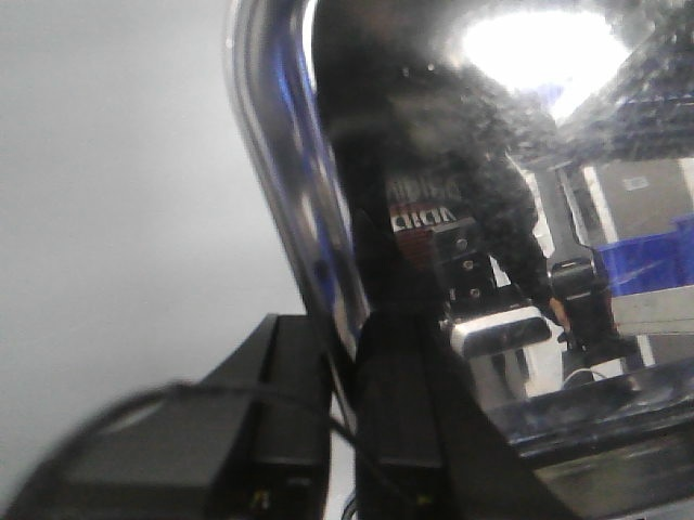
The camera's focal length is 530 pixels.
Is the point at <380, 28> more distant from the camera than 6 centimeters?
Answer: Yes
Identify whichever of the point at <258, 91> and the point at <254, 387> lies farther from the camera. Tell me briefly.
Answer: The point at <258, 91> lies farther out.
What's the distance from my viewpoint to the point at <614, 407>? Tell me briefly.
Answer: Roughly 17.1 centimeters from the viewpoint.
Is the point at <659, 390> out past 30 centimeters from the camera?
Answer: No
Estimate how far from the lens the point at <324, 82> is. Tell me briefly.
Answer: Depth: 14.4 centimeters.
What's the depth to the point at <485, 81>? Tell me briefly.
Answer: Approximately 15.1 centimeters.
Find the distance between the point at <485, 81> and the point at <258, 91>. Tell me briefly.
Answer: Approximately 6.7 centimeters.
